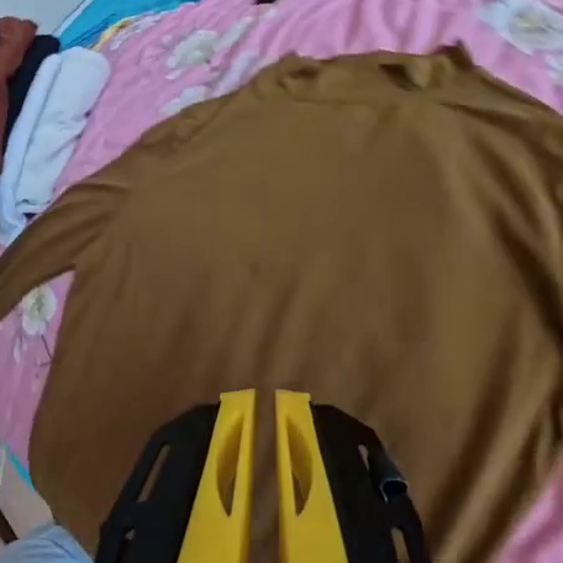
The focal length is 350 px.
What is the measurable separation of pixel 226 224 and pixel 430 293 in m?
0.17

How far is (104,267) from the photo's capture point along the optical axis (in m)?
0.33

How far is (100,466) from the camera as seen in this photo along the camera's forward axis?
0.24 metres

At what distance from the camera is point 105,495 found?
8.90 inches

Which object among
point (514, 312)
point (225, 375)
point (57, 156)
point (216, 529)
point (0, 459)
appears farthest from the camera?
point (0, 459)

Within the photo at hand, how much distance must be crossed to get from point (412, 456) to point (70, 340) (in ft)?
1.07

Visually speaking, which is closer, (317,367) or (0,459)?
(317,367)

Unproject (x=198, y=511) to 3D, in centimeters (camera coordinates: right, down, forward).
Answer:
(-1.8, 4.9, 6.3)

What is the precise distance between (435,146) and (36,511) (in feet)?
5.69

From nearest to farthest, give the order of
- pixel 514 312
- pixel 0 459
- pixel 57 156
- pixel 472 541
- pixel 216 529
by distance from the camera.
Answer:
pixel 216 529 → pixel 472 541 → pixel 514 312 → pixel 57 156 → pixel 0 459

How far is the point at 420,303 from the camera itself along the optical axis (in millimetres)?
201

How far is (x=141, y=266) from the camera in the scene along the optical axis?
0.31 m

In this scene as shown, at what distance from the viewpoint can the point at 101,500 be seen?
22.6cm

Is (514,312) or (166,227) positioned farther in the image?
(166,227)

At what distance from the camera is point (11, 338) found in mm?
389

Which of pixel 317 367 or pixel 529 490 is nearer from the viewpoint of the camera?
pixel 529 490

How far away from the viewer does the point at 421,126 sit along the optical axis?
9.95 inches

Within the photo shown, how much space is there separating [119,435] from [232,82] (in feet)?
1.26

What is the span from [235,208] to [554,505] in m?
0.30

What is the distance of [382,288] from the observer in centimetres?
21.4

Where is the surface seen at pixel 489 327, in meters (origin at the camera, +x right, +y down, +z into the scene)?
(0.118, 0.019, 0.179)

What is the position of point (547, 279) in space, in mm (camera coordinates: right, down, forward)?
(155, -13, 175)
